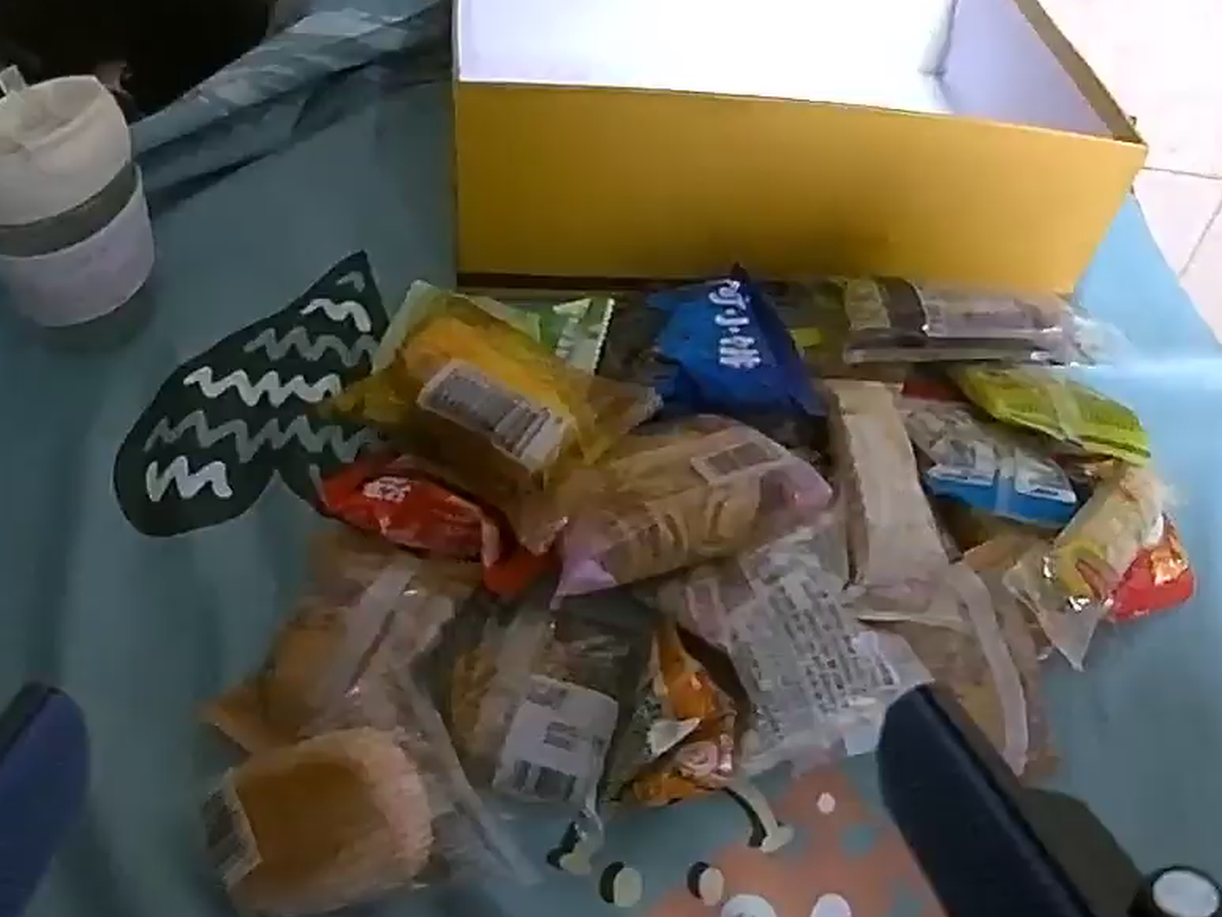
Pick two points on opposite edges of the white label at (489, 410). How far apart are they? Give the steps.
True size ≈ 5.4 cm
Edges: (431, 377), (559, 451)
Size in the image = √((559 − 431)² + (451 − 377)²) = 148 px
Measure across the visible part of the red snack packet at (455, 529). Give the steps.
True size ≈ 8.2 cm
Edges: (336, 472), (542, 572)
Size in the image = √((542 − 336)² + (572 − 472)²) = 229 px
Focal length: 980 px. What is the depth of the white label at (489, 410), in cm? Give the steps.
Depth = focal length × true size ÷ size in the image = 980 × 5.4 ÷ 148 = 35.8 cm
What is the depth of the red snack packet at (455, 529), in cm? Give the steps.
Depth = focal length × true size ÷ size in the image = 980 × 8.2 ÷ 229 = 35.1 cm
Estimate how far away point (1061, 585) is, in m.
0.297
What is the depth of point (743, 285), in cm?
40.5
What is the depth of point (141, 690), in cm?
33.3
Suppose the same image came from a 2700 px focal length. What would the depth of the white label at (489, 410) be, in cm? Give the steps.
Depth = focal length × true size ÷ size in the image = 2700 × 5.4 ÷ 148 = 98.5 cm
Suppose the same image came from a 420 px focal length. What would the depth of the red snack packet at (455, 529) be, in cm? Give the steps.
Depth = focal length × true size ÷ size in the image = 420 × 8.2 ÷ 229 = 15.0 cm
